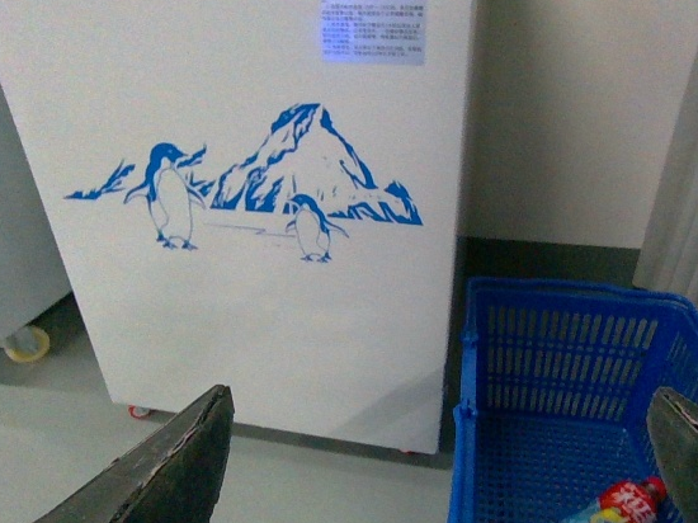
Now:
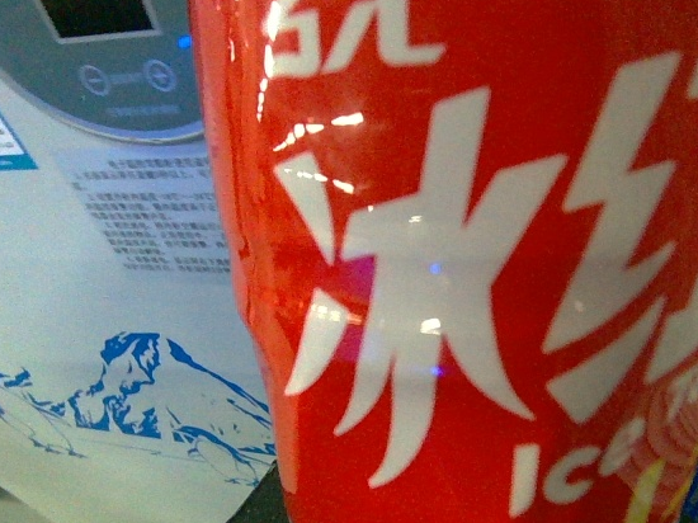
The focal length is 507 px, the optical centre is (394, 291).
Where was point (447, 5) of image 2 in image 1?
out of view
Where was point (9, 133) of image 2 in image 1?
out of view
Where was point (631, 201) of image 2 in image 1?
out of view
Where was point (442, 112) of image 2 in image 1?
out of view
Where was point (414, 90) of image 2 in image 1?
out of view
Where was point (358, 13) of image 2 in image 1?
out of view
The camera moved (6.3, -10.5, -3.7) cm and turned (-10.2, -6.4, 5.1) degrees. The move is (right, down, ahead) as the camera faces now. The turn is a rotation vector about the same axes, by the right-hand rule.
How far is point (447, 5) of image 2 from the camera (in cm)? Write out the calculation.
In image 1: out of view, so can't triangulate
Depth ≈ 4.6 cm
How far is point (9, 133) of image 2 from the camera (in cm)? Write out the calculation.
In image 1: out of view, so can't triangulate
Depth ≈ 20.8 cm
